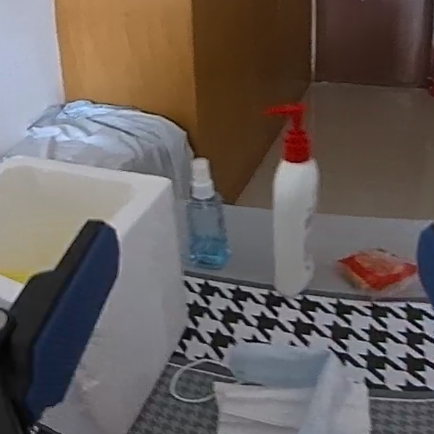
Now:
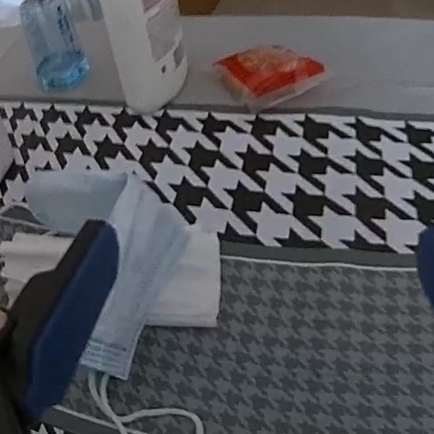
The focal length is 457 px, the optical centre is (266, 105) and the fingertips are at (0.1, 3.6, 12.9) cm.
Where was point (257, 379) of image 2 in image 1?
out of view
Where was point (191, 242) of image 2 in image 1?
[352, 390]
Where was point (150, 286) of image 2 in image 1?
[332, 415]
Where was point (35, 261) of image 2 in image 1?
[248, 403]
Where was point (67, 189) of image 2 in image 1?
[274, 357]
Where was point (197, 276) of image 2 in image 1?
[355, 409]
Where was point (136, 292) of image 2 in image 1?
[329, 419]
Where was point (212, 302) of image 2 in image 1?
[366, 424]
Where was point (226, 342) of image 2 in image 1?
out of view
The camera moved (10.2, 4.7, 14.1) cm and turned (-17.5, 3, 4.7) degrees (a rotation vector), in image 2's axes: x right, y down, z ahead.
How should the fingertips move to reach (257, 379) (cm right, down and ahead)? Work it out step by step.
Match in image 1: out of view, so can't triangulate
Depth ≈ 17.6 cm
Right of the camera ≈ -0.4 cm
Down from the camera ≈ 12.1 cm
From the fingertips = (right, down, depth) - fingertips = (-0.4, 12.1, 17.6) - (0.1, 3.6, 12.9) = (-0.5, 8.5, 4.7) cm
Between the fingers? no
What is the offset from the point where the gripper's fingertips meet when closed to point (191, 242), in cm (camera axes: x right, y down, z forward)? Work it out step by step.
Match in image 1: (352, 390)
Lens distortion: too large to triangulate
Depth ≈ 22.7 cm
Right of the camera ≈ -3.9 cm
Down from the camera ≈ 7.1 cm
From the fingertips = (right, down, depth) - fingertips = (-3.9, 7.1, 22.7) - (0.1, 3.6, 12.9) = (-4.0, 3.5, 9.8) cm
Between the fingers? no
